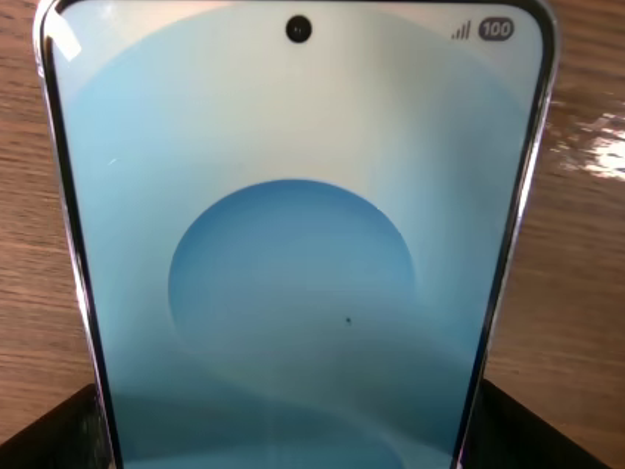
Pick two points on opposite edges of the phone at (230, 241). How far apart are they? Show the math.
Physical size ≈ 7.0 cm
Opposite edges: (70, 241), (512, 241)
Size in pixels = 512 − 70 = 442 px
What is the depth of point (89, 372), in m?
0.138
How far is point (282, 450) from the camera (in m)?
0.092
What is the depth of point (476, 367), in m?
0.085
